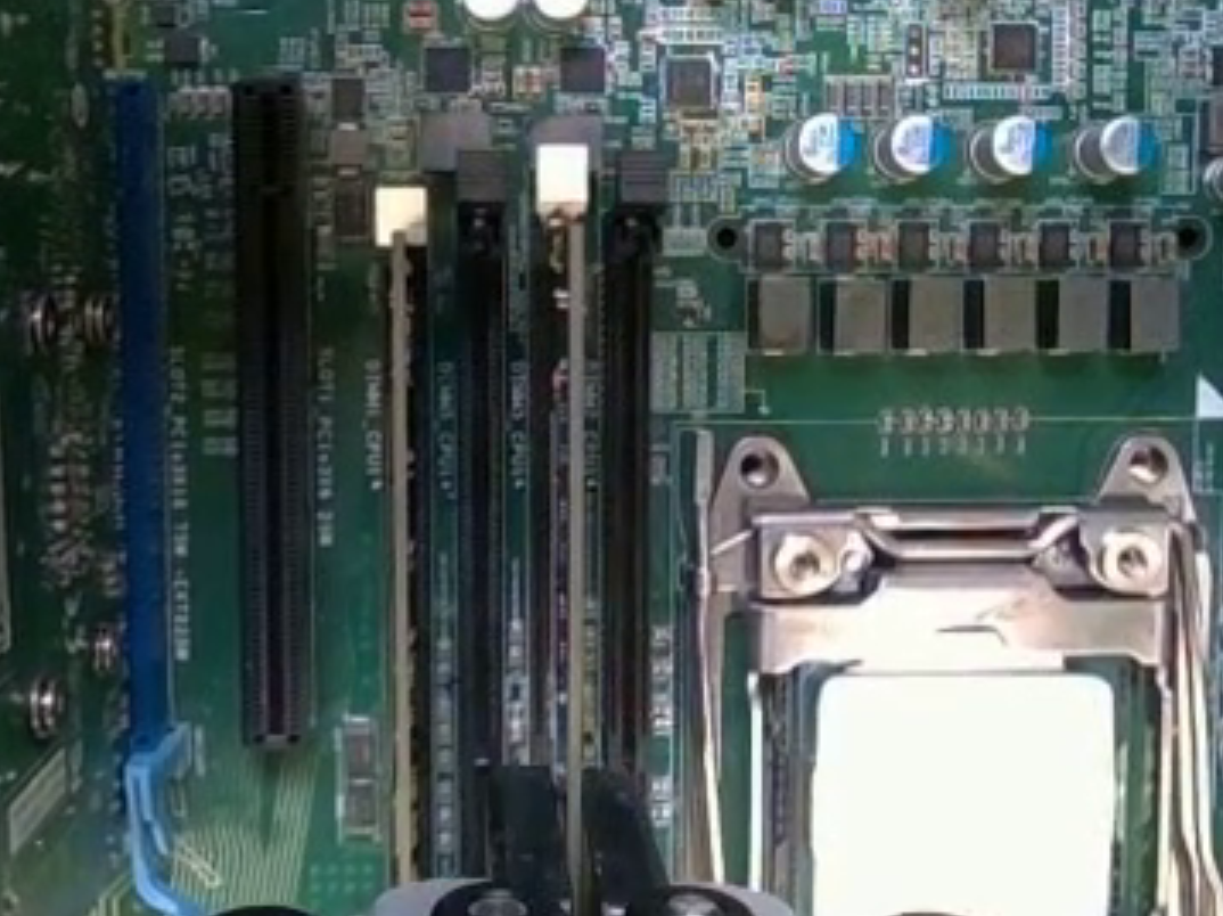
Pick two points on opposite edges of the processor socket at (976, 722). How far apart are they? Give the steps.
True span: about 6.6 cm
Edge pixels: (753, 724), (1208, 720)
Span in pixels = sqrt((1208 - 753)^2 + (724 - 720)^2) = 455 px
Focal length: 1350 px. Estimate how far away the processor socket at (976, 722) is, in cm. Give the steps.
Depth = focal length * true span / span in pixels = 1350 * 6.6 / 455 = 19.6 cm
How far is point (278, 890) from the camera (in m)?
0.193
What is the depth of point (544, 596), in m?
0.188
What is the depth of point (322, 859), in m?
0.193
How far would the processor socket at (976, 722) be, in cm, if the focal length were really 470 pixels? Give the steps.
Depth = focal length * true span / span in pixels = 470 * 6.6 / 455 = 6.8 cm
